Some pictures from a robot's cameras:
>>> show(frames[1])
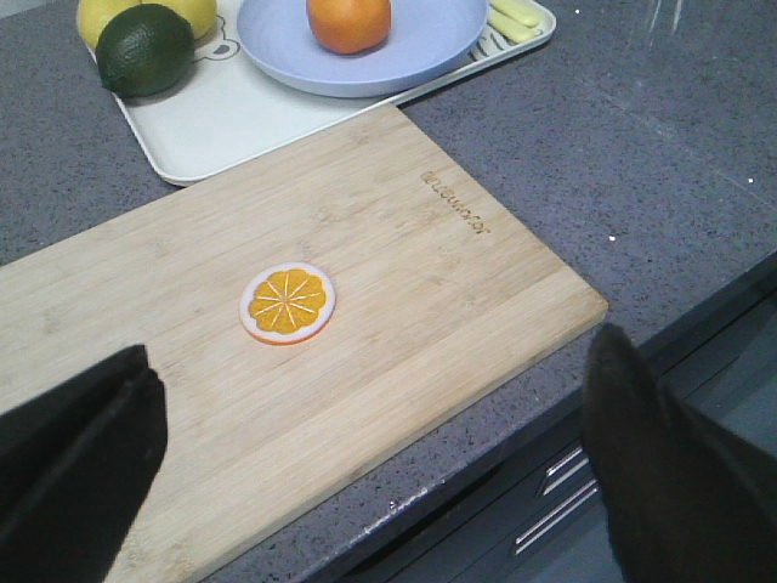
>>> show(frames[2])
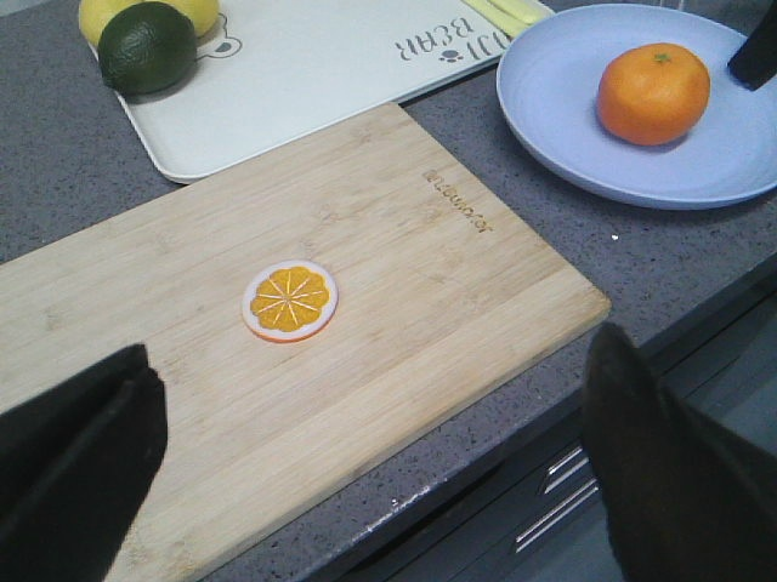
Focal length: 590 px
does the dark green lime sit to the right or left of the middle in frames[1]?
left
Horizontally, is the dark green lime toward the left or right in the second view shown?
left
